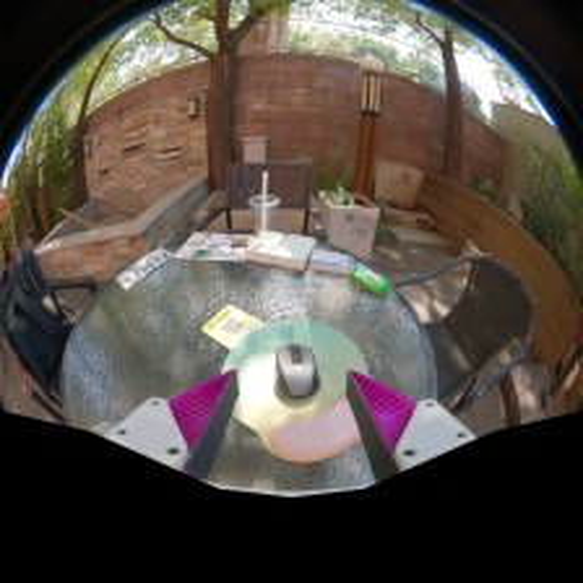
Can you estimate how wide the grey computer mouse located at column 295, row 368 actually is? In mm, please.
54 mm

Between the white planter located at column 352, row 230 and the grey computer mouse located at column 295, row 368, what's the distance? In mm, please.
1689 mm

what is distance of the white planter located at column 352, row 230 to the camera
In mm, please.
1795 mm

